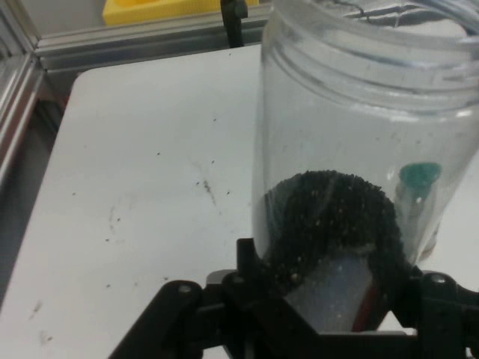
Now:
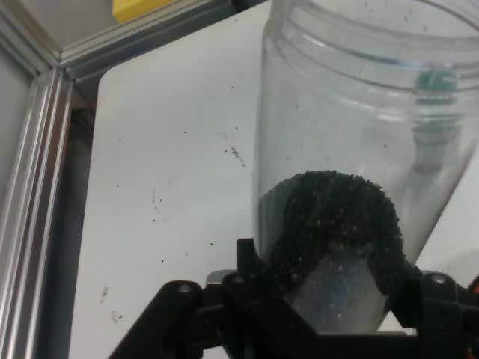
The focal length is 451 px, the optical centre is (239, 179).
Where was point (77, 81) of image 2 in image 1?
[49, 72]
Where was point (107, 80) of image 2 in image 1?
[83, 81]
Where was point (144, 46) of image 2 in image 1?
[128, 54]
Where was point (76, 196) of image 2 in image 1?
[20, 191]
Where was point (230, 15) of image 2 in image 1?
[225, 47]
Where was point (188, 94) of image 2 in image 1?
[168, 116]
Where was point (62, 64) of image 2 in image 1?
[37, 52]
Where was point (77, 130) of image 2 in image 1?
[36, 122]
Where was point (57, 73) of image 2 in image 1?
[30, 60]
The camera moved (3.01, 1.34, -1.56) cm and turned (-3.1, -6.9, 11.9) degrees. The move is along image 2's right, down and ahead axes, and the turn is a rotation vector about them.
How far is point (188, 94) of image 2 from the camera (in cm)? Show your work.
Same point in image 1: (168, 116)
Lens distortion: small
With the camera's turn undone = (168, 116) rotated by (3.1, 6.9, -11.9) degrees = (208, 102)
Shift in x = 208 - 188 = 20 px
Pixels from centre = 208 - 239 = -31 px
Depth = (focal length × move right - pixels from centre × move ahead) / shift = (451 × 3.01 - (-31) × (-1.56)) / 20 = (1357.51 - 48.36) / 20 = 1309.15 / 20 = 65.5 cm
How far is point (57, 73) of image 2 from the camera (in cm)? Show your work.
Same point in image 1: (30, 60)
Lens distortion: small
With the camera's turn undone = (30, 60) rotated by (3.1, 6.9, -11.9) degrees = (69, 79)
Shift in x = 69 - 57 = 12 px
Pixels from centre = 69 - 239 = -170 px
Depth = (focal length × move right - pixels from centre × move ahead) / shift = (451 × 3.01 - (-170) × (-1.56)) / 12 = (1357.51 - 265.2) / 12 = 1092.31 / 12 = 91.0 cm
